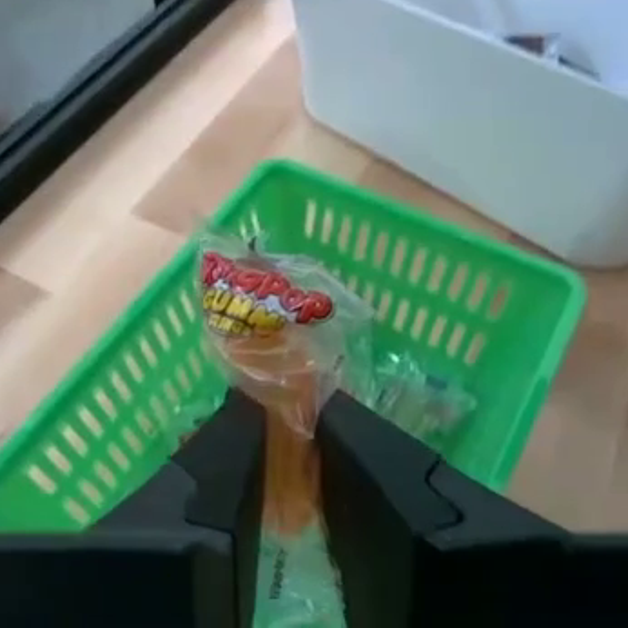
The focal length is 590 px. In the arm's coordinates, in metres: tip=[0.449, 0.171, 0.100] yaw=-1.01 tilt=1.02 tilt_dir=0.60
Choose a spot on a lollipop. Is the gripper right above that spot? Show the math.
Lollipop: pixel (265, 320)
Where the gripper would land: (288, 409)
Gap right in the picture ≈ -0.003 m
Gap up in the picture ≈ 0.005 m
Picture right, in the arm's axes = (cos(yaw), sin(yaw)) = (cos(-1.01), sin(-1.01)) = (0.532, -0.847)
Picture up, in the arm's axes = (-sin(yaw), cos(yaw)) = (0.847, 0.532)
Move = gap right × picture right + gap up × picture up = -0.003 × (0.532, -0.847) + 0.005 × (0.847, 0.532) = (0.003, 0.005) m
New position = tip + move = (0.449, 0.171) + (0.003, 0.005) = (0.452, 0.176) m
Distance to move = √(0.003² + 0.005²) = 0.006 m
Lined up (within 0.02 m)? 0.006 < 0.02, so yes
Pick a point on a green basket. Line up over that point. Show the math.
Green basket: pixel (104, 451)
Where the gripper would land: (288, 409)
Gap right in the picture ≈ -0.055 m
Gap up in the picture ≈ 0.027 m, ignoring height (the point only appears below the landing spot because of the viewpoint)
Picture right, in the arm's axes = (cos(yaw), sin(yaw)) = (cos(-1.01), sin(-1.01)) = (0.532, -0.847)
Picture up, in the arm's axes = (-sin(yaw), cos(yaw)) = (0.847, 0.532)
Move = gap right × picture right + gap up × picture up = -0.055 × (0.532, -0.847) + 0.027 × (0.847, 0.532) = (-0.006, 0.061) m
New position = tip + move = (0.449, 0.171) + (-0.006, 0.061) = (0.443, 0.232) m
Distance to move = √((-0.006)² + 0.061²) = 0.061 m
Lined up already (within 0.02 m)? 0.061 ≥ 0.02, so no
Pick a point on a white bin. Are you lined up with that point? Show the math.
White bin: pixel (501, 127)
Where the gripper would land: (288, 409)
Gap right in the picture ≈ 0.089 m
Gap up in the picture ≈ 0.136 m
Picture right, in the arm's axes = (cos(yaw), sin(yaw)) = (cos(-1.01), sin(-1.01)) = (0.532, -0.847)
Picture up, in the arm's axes = (-sin(yaw), cos(yaw)) = (0.847, 0.532)
Move = gap right × picture right + gap up × picture up = 0.089 × (0.532, -0.847) + 0.136 × (0.847, 0.532) = (0.163, -0.003) m
New position = tip + move = (0.449, 0.171) + (0.163, -0.003) = (0.612, 0.168) m
Distance to move = √(0.163² + (-0.003)²) = 0.163 m
Lined up (within 0.02 m)? 0.163 ≥ 0.02, so no
